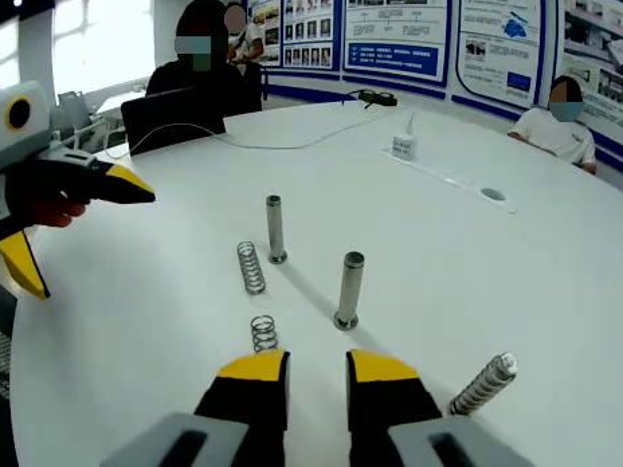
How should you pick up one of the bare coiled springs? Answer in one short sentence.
Grip it gently around its sides so the coils don't get crushed or spring away.
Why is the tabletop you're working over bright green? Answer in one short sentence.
The tabletop is actually white, not green.
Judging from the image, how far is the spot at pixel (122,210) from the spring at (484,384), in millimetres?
approx. 404 millimeters
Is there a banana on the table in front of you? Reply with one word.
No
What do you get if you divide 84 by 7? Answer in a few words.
It's 12.
